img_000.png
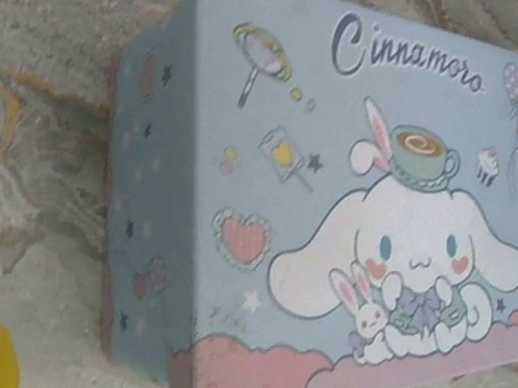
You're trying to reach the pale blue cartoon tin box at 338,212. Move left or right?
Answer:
right
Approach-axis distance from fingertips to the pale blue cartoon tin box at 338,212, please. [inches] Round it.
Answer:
3 inches
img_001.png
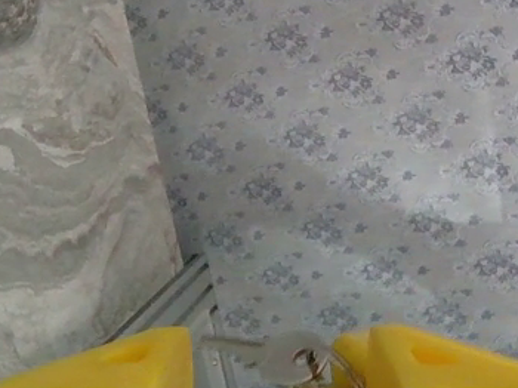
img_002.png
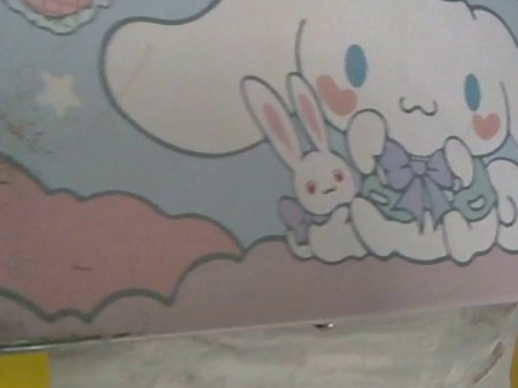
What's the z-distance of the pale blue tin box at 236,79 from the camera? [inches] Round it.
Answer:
4 inches
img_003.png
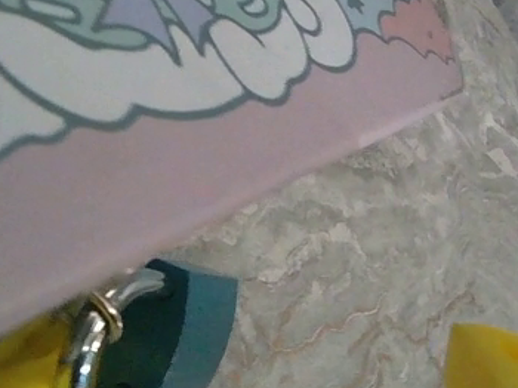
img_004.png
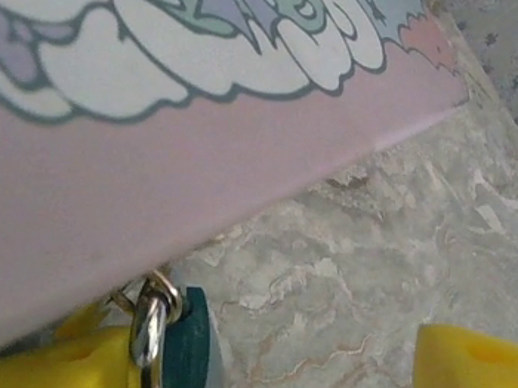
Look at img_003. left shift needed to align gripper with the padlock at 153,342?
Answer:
yes
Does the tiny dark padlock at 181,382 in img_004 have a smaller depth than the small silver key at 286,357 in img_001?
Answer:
yes
